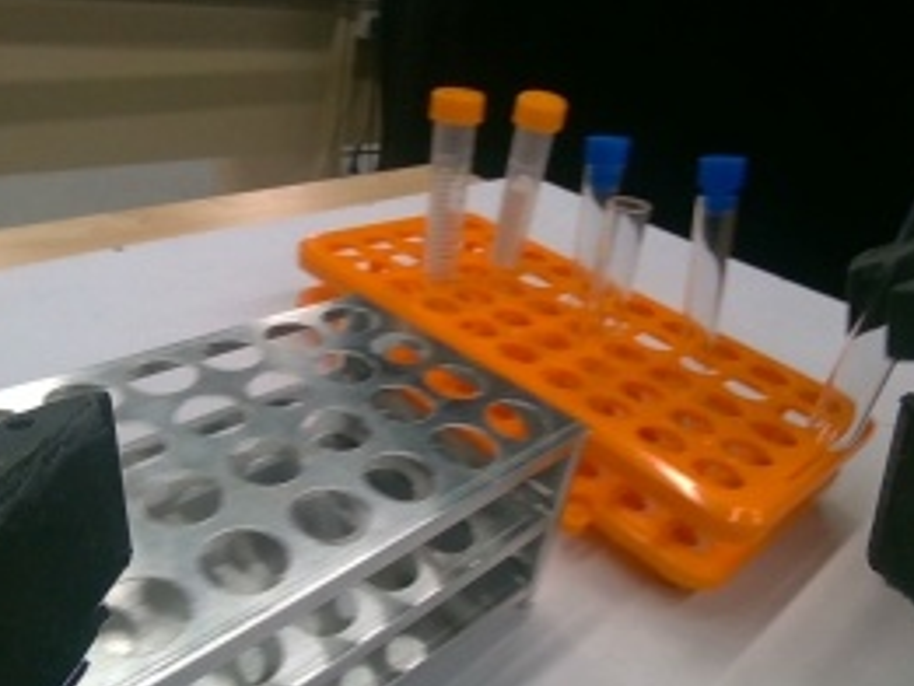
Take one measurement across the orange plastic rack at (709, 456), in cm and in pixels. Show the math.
Real size: about 23.6 cm
Edge pixels: (302, 260), (800, 509)
Size in pixels = sqrt((800 - 302)^2 + (509 - 260)^2) = 557 px
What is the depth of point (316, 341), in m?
0.238
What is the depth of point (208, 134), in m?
1.733
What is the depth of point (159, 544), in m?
0.156
